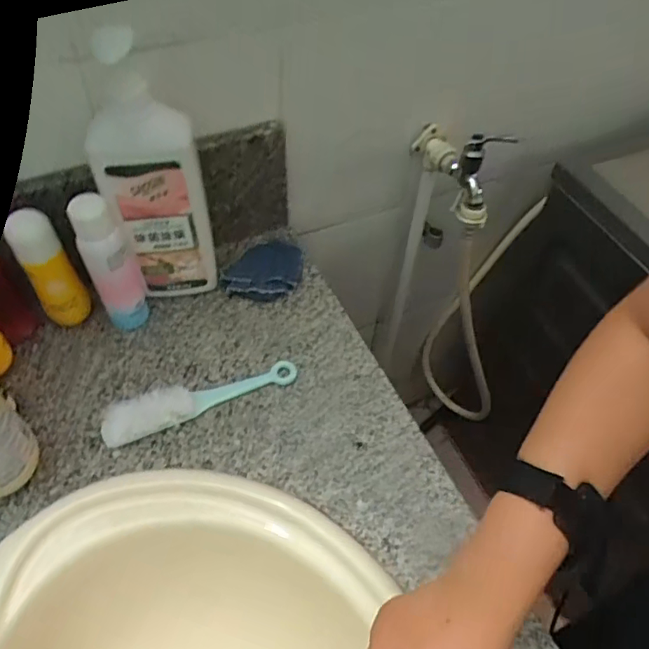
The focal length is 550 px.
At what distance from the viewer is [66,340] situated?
63.0 centimetres

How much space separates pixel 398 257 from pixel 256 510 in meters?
0.63

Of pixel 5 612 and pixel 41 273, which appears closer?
pixel 5 612

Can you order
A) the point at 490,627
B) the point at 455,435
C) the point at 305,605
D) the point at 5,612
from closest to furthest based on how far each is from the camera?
the point at 490,627, the point at 5,612, the point at 305,605, the point at 455,435

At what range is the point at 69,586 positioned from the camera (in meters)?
0.48

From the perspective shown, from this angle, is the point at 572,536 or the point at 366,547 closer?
the point at 572,536

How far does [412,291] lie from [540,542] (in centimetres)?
79.2

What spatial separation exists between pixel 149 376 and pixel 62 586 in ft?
0.70

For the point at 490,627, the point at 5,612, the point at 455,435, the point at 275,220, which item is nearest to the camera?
the point at 490,627

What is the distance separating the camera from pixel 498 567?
1.187 feet

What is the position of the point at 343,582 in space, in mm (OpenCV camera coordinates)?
(16, 228, 490)

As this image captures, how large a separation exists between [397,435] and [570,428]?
0.737ft

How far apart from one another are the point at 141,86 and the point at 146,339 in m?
0.28

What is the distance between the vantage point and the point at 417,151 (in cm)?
74.8

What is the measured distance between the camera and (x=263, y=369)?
0.61m

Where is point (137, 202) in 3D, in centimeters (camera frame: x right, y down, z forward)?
(-18.9, -12.3, 55.8)

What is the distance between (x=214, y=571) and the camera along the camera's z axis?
52.5 centimetres

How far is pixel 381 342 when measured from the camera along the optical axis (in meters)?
1.26

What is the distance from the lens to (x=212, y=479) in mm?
529

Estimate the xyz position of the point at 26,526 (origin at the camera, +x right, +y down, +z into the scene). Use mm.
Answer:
(-270, 183, 501)

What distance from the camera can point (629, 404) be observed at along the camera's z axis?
36.8 cm

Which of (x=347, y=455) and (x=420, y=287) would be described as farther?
(x=420, y=287)

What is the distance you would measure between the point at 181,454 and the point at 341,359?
0.20 meters
